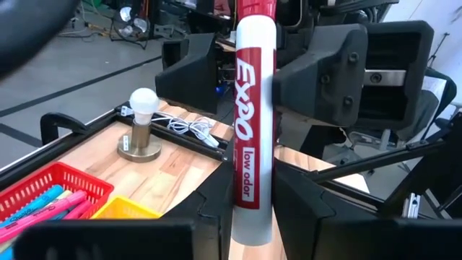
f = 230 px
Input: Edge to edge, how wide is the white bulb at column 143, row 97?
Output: about 2.2 inches
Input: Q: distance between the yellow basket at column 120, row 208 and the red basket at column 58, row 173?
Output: about 5.0 inches
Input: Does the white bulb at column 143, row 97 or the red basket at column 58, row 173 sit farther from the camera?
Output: the white bulb
